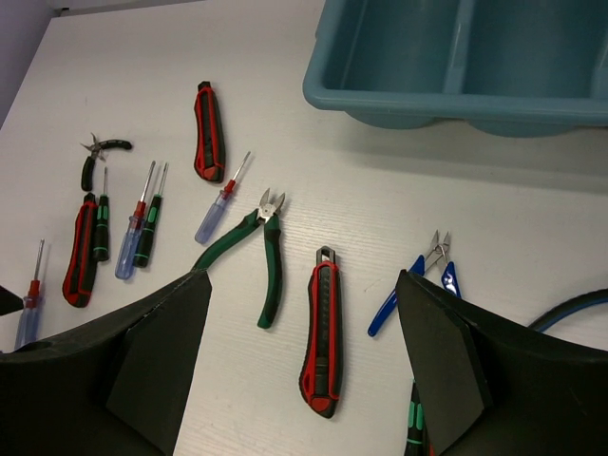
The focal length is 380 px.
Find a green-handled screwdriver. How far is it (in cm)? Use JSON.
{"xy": [146, 239], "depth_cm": 46.8}
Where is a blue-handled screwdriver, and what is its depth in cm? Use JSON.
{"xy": [32, 301], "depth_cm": 50.1}
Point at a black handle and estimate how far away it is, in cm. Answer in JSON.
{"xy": [102, 228], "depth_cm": 50.0}
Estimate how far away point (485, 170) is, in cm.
37.0
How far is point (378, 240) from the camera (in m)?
0.383
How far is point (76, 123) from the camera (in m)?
0.605
